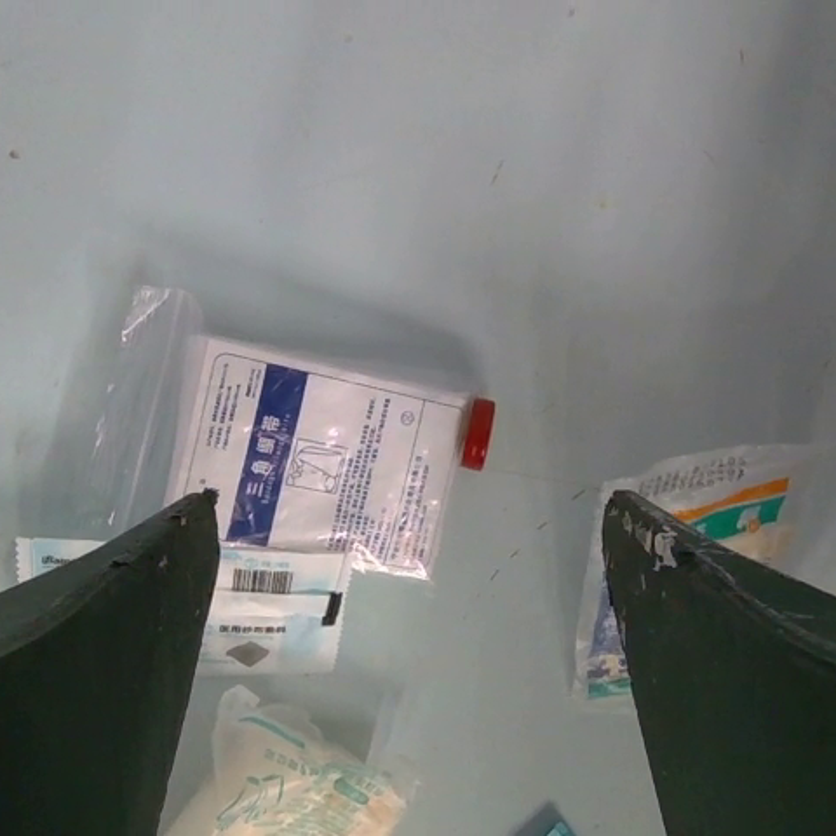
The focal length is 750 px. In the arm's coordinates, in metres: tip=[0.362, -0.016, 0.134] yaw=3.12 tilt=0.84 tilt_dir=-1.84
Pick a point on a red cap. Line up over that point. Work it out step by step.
Red cap: at (483, 408)
Where the gripper would land: (331, 459)
Error right in the picture ≈ 0.056 m
Error up in the picture ≈ 0.015 m
Picture right, in the arm's axes = (cos(yaw), sin(yaw)) = (cos(3.12), sin(3.12)) = (-1.000, 0.022)
Picture up, in the arm's axes = (-sin(yaw), cos(yaw)) = (-0.022, -1.000)
Move = error right × picture right + error up × picture up = 0.056 × (-1.000, 0.022) + 0.015 × (-0.022, -1.000) = (-0.056, -0.014) m
Target = tip + move = (0.362, -0.016) + (-0.056, -0.014) = (0.306, -0.030) m
Distance to move = √((-0.056)² + (-0.014)²) = 0.058 m
Lined up before moving (within 0.02 m)? 0.058 ≥ 0.02, so no
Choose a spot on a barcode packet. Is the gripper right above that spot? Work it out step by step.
Barcode packet: at (272, 627)
Where the gripper would land: (331, 459)
Error right in the picture ≈ -0.019 m
Error up in the picture ≈ -0.060 m
Picture right, in the arm's axes = (cos(yaw), sin(yaw)) = (cos(3.12), sin(3.12)) = (-1.000, 0.022)
Picture up, in the arm's axes = (-sin(yaw), cos(yaw)) = (-0.022, -1.000)
Move = error right × picture right + error up × picture up = -0.019 × (-1.000, 0.022) + (-0.060) × (-0.022, -1.000) = (0.020, 0.060) m
Target = tip + move = (0.362, -0.016) + (0.020, 0.060) = (0.382, 0.044) m
Distance to move = √(0.020² + 0.060²) = 0.063 m
Lined up (within 0.02 m)? 0.063 ≥ 0.02, so no
